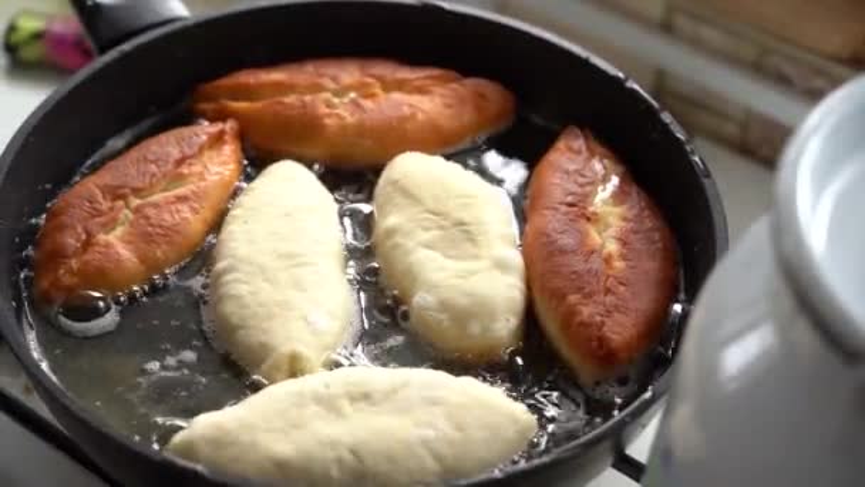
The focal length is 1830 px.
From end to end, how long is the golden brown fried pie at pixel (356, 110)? Approximately 12.8 centimetres
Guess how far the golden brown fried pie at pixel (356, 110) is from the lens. Approximately 73.0 centimetres
